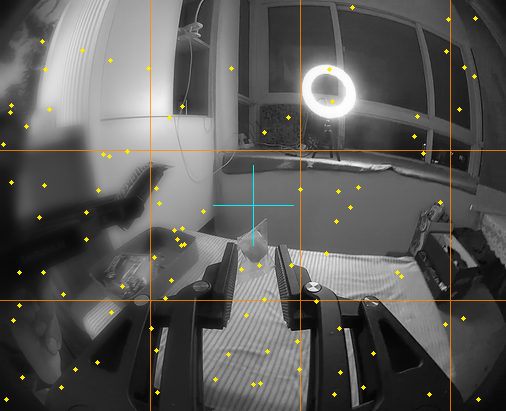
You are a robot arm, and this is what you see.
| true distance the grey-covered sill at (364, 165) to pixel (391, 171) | 13.8 cm |
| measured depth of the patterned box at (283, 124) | 142.5 cm |
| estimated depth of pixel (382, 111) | 119.8 cm |
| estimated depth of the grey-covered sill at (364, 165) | 76.2 cm |
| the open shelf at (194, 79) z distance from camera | 81.3 cm |
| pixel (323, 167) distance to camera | 80.7 cm |
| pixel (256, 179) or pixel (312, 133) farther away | pixel (312, 133) |
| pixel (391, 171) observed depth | 71.0 cm |
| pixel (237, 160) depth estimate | 91.8 cm |
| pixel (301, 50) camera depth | 122.4 cm |
